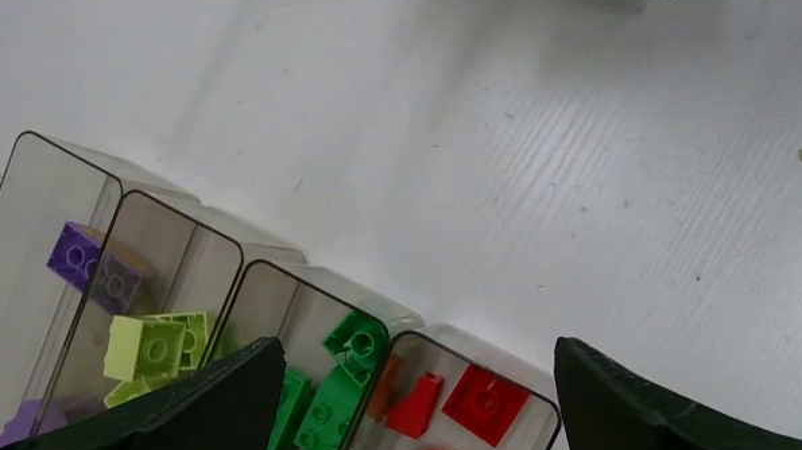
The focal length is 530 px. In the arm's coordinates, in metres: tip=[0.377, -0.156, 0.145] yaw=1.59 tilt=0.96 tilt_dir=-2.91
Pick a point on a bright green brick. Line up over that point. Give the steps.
Bright green brick: at (144, 348)
Where the gripper would land: (494, 333)
Offset right in the image ~ -0.168 m
Offset up in the image ~ -0.007 m
Image right, in the arm's axes = (cos(yaw), sin(yaw)) = (cos(1.59), sin(1.59)) = (-0.019, 1.000)
Image up, in the arm's axes = (-sin(yaw), cos(yaw)) = (-1.000, -0.019)
Move = offset right * image right + offset up * image up = -0.168 * (-0.019, 1.000) + (-0.007) * (-1.000, -0.019) = (0.010, -0.168) m
Goal = tip + move = (0.377, -0.156) + (0.010, -0.168) = (0.387, -0.324) m
Length of the move = sqrt(0.010**2 + (-0.168)**2) = 0.168 m
Lined up before the move (within 0.02 m)? 0.168 >= 0.02, so no
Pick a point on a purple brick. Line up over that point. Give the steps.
Purple brick: at (73, 260)
Where the gripper would land: (494, 333)
Offset right in the image ~ -0.248 m
Offset up in the image ~ 0.043 m
Image right, in the arm's axes = (cos(yaw), sin(yaw)) = (cos(1.59), sin(1.59)) = (-0.019, 1.000)
Image up, in the arm's axes = (-sin(yaw), cos(yaw)) = (-1.000, -0.019)
Move = offset right * image right + offset up * image up = -0.248 * (-0.019, 1.000) + 0.043 * (-1.000, -0.019) = (-0.038, -0.249) m
Goal = tip + move = (0.377, -0.156) + (-0.038, -0.249) = (0.339, -0.405) m
Length of the move = sqrt((-0.038)**2 + (-0.249)**2) = 0.252 m
Lined up before the move (within 0.02 m)? 0.252 >= 0.02, so no
